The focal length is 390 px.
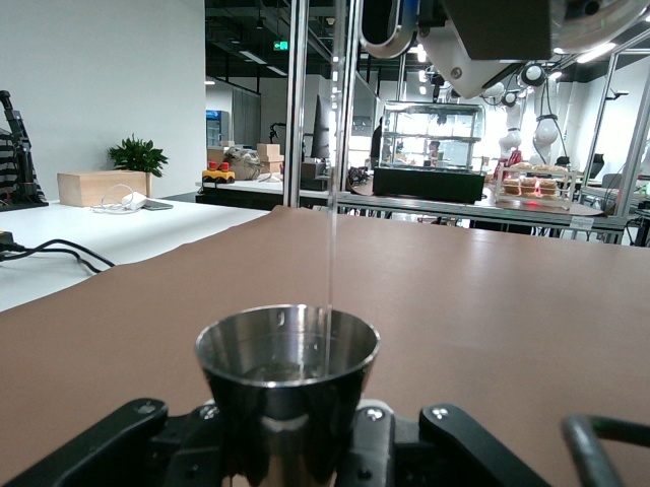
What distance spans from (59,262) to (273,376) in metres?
0.641

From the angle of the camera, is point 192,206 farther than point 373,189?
No

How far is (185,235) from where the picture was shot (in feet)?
2.908

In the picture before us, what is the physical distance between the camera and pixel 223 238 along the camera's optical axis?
2.732 ft

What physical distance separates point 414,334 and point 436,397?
12.0cm

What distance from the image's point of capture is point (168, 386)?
32.9 centimetres

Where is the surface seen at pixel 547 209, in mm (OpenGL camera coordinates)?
(946, 165, -1684)

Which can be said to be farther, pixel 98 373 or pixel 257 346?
pixel 98 373

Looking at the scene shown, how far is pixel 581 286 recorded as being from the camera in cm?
65.9

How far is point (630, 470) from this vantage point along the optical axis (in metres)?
0.269

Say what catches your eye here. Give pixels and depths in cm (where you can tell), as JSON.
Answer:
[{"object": "thin stream", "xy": [331, 254]}, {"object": "jigger", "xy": [286, 369], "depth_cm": 16.9}]

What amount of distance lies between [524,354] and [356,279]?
0.276 metres

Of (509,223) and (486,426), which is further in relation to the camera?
(509,223)

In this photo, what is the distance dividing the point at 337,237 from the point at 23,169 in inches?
36.01

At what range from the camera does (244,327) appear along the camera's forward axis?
166 mm

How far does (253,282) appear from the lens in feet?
1.924

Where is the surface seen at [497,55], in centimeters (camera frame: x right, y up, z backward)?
(9.7, 11.1, -22.5)

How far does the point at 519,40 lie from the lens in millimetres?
209
